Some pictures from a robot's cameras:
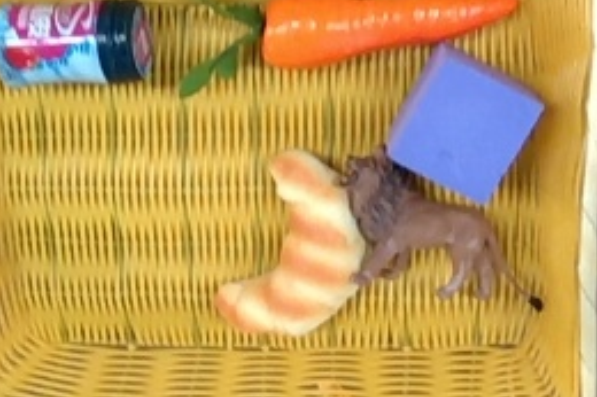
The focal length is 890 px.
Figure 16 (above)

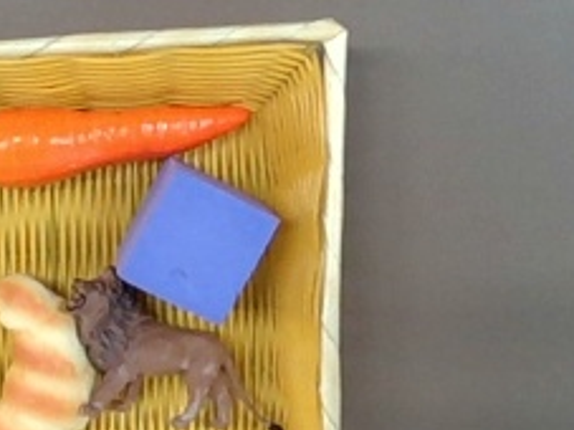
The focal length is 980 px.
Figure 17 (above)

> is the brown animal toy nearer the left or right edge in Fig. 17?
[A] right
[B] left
[B]
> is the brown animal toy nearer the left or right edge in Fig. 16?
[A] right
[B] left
[A]
